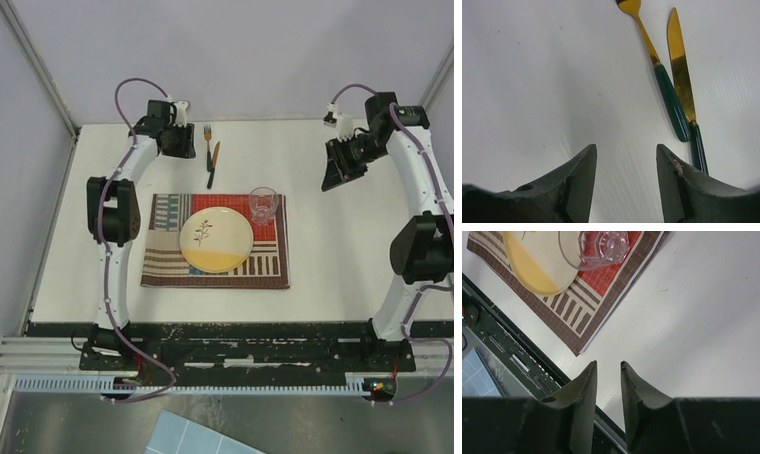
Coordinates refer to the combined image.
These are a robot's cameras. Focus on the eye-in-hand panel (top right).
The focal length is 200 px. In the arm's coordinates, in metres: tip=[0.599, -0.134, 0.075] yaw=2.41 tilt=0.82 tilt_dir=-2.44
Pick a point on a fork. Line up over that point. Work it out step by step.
Fork: pixel (664, 87)
Spot straight below the gripper: (618, 138)
Offset right in the image ≈ 0.046 m
Offset up in the image ≈ 0.051 m
Image right, in the arm's axes = (cos(yaw), sin(yaw)) = (cos(2.41), sin(2.41)) = (-0.744, 0.668)
Image up, in the arm's axes = (-sin(yaw), cos(yaw)) = (-0.668, -0.744)
Move = offset right · image right + offset up · image up = 0.046 · (-0.744, 0.668) + 0.051 · (-0.668, -0.744) = (-0.068, -0.007) m
New position = tip + move = (0.599, -0.134) + (-0.068, -0.007) = (0.531, -0.141) m
Distance to move = √((-0.068)² + (-0.007)²) = 0.068 m
Lined up before the move (within 0.02 m)? 0.068 ≥ 0.02, so no
